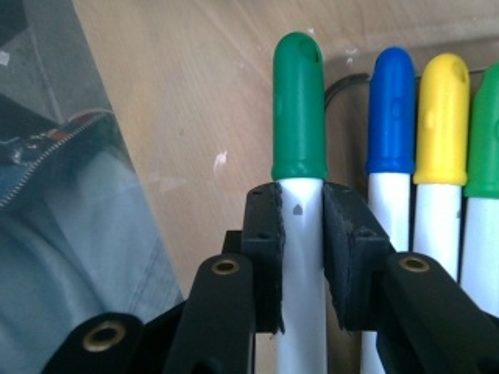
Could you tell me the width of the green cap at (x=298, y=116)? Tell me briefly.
Around 1.6 centimeters, I'd say.
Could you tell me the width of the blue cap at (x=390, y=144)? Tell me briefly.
Around 1.5 centimeters, I'd say.
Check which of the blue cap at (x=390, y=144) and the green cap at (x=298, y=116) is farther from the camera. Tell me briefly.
The blue cap is more distant.
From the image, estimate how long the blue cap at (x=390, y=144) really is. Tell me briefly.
It comes to about 4.7 centimeters.
